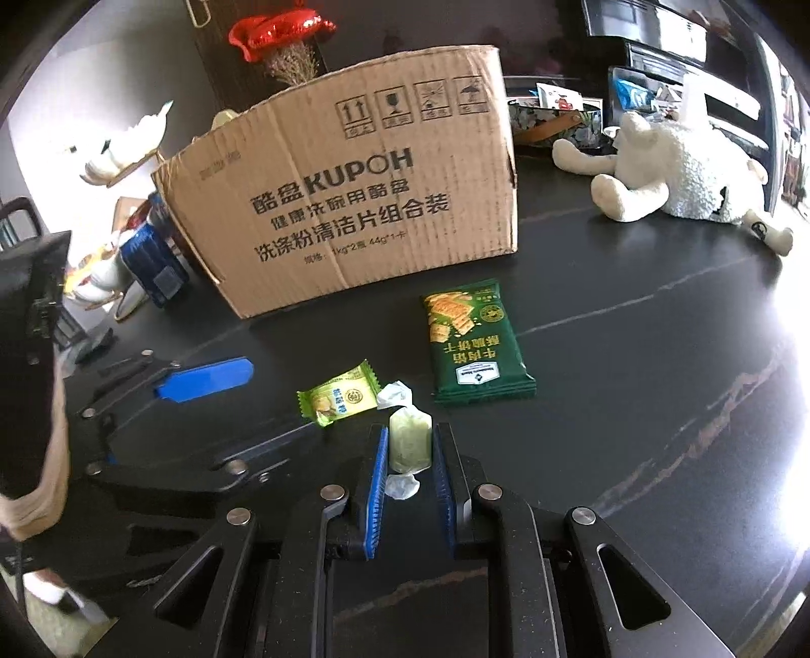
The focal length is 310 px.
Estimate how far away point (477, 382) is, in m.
0.15
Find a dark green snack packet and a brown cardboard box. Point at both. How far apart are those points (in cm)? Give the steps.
Dark green snack packet: at (474, 343), depth ≈ 16.5 cm
Brown cardboard box: at (378, 170), depth ≈ 16.0 cm
Gap in the image plane ≈ 11.4 cm
Depth gap = 16.5 - 16.0 = 0.5 cm
Total distance = √(gap in the image plane² + depth gap²) = √(11.4² + 0.5²) = 11.4 cm
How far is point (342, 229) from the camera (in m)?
0.19
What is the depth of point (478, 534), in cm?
6.7
